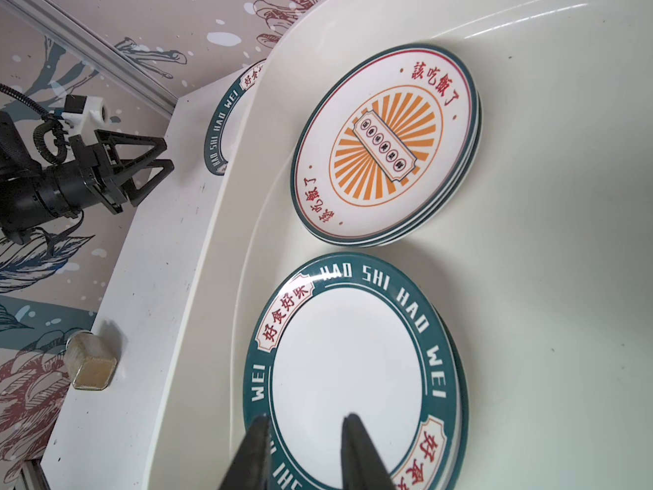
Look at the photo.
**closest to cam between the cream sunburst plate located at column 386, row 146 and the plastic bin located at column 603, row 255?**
The plastic bin is nearer.

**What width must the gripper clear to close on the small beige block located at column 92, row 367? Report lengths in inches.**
I'd say 3.3in.

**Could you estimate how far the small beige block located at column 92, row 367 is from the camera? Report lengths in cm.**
Approximately 49.6cm.

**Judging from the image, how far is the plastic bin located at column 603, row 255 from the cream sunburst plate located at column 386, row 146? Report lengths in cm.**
It comes to 16.9cm.

